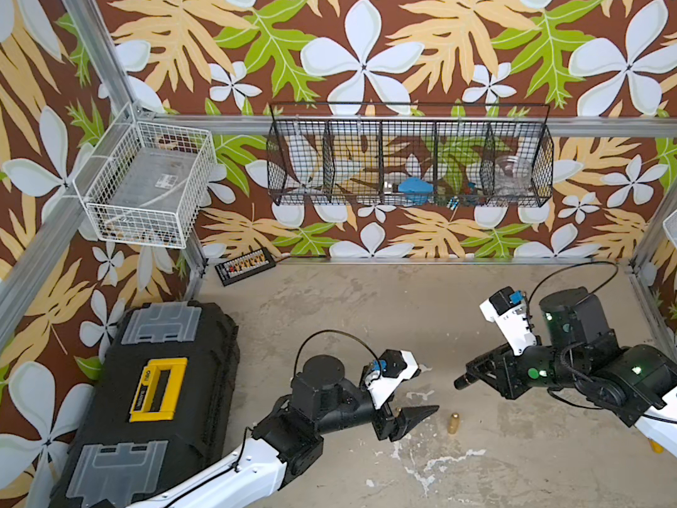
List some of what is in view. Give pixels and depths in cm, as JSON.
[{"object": "small black tray", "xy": [241, 266], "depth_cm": 119.2}, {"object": "black wire basket", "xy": [354, 154], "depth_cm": 99.5}, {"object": "blue item in basket", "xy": [417, 190], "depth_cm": 95.6}, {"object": "white wire basket", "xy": [148, 187], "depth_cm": 86.9}]
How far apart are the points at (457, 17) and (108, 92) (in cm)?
66.6
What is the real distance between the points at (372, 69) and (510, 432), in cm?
76.1
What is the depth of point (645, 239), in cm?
120.0
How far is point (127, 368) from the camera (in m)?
0.823
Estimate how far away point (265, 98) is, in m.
0.922
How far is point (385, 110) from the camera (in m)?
0.940
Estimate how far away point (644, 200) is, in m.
1.109
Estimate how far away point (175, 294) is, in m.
1.178
